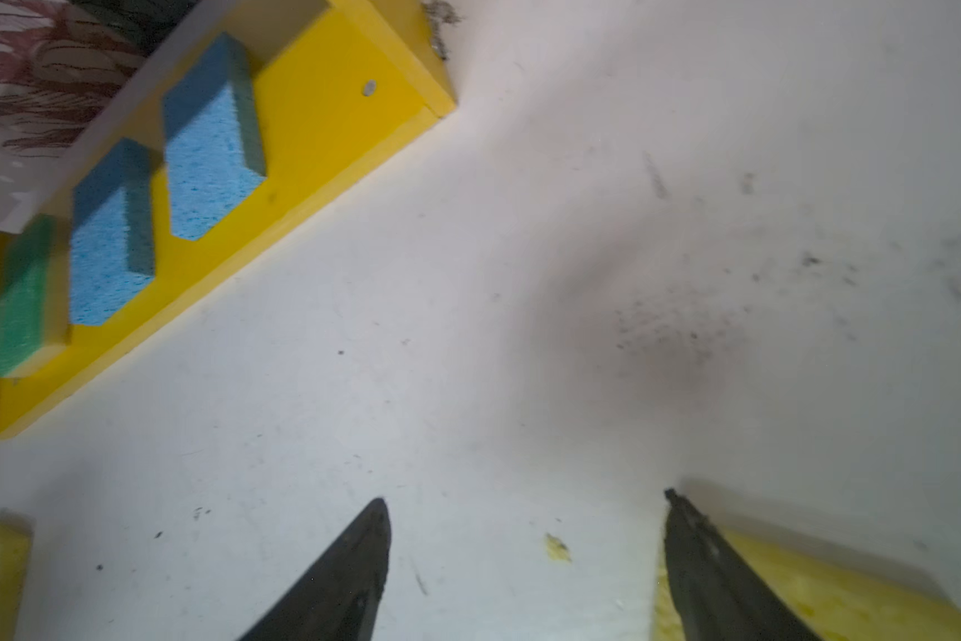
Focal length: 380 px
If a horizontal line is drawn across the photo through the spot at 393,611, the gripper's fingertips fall above it.
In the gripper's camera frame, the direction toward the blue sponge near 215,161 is up.
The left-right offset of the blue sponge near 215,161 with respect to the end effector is 19.5 centimeters left.
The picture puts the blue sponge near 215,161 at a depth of 23.9 centimeters.
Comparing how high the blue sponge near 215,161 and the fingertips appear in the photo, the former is higher.
